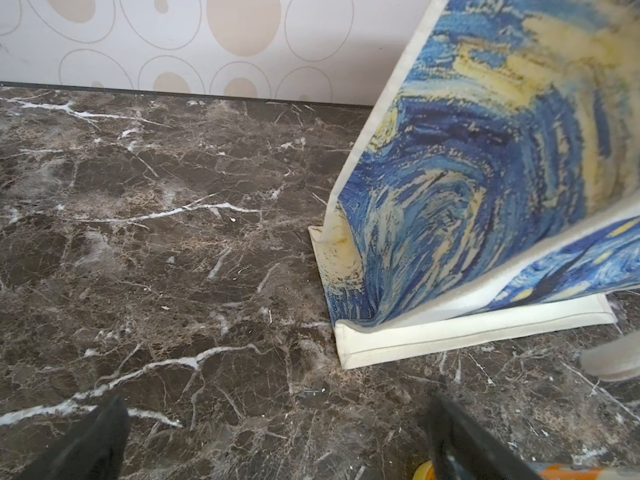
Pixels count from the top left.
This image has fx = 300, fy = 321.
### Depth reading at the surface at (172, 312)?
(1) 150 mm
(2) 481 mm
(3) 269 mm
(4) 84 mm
3

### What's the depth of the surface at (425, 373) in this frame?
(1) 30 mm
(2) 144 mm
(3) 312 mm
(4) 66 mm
3

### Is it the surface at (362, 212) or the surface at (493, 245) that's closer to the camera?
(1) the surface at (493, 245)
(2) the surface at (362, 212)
1

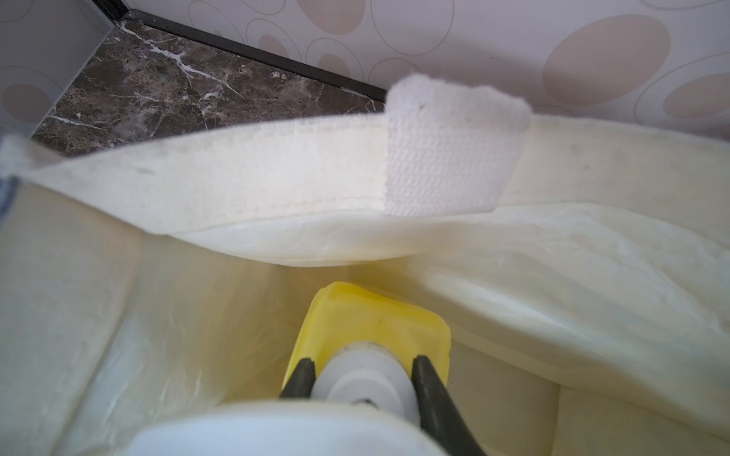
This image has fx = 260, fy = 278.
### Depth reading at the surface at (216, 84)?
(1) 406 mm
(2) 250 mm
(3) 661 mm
1

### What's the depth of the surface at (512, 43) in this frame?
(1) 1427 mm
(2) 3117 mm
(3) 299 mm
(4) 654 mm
3

